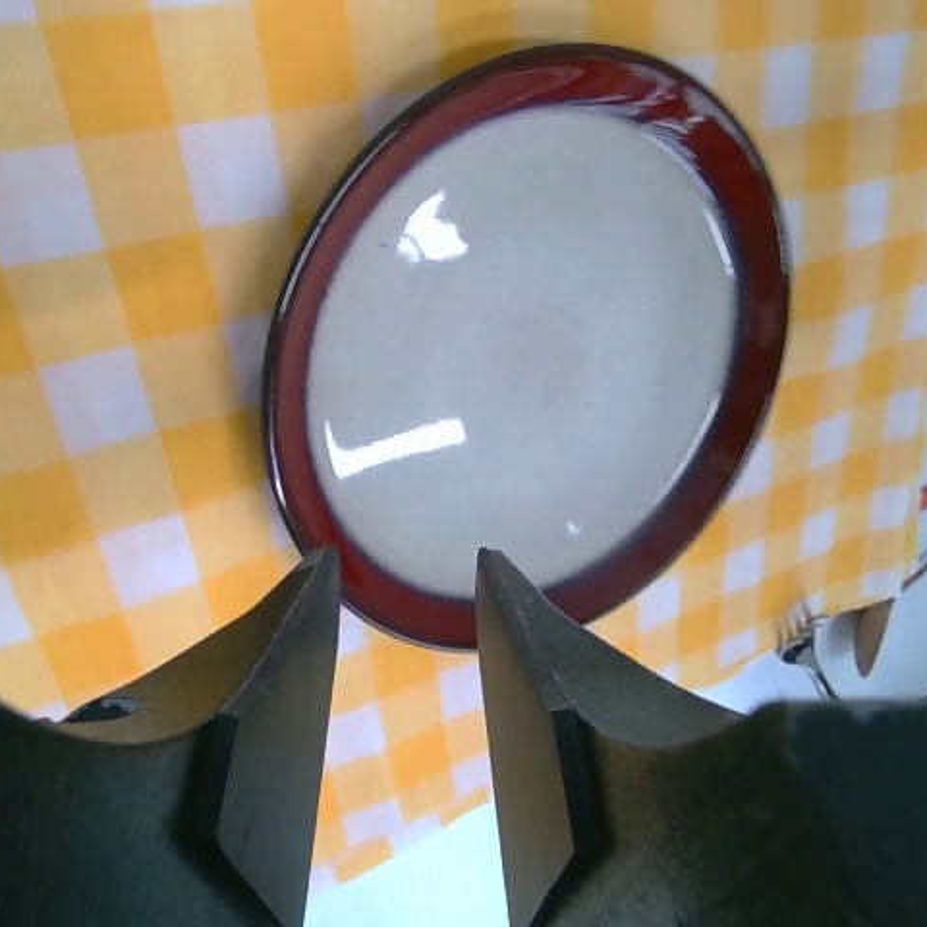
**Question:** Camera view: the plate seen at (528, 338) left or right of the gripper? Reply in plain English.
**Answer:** To line up with the plate seen at (528, 338), the gripper must shift right.

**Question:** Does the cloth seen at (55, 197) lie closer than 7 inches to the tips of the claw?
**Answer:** Yes

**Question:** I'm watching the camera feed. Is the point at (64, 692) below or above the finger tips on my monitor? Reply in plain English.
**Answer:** In the camera image, the point at (64, 692) is below the finger tips.

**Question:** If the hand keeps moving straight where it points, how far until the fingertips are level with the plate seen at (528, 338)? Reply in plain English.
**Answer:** Moving straight along its axis, the tool tip reaches the level of the plate seen at (528, 338) after 11.3 centimeters.

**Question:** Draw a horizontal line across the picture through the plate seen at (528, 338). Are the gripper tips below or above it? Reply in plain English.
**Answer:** The gripper tips appear below the plate seen at (528, 338) in the picture.

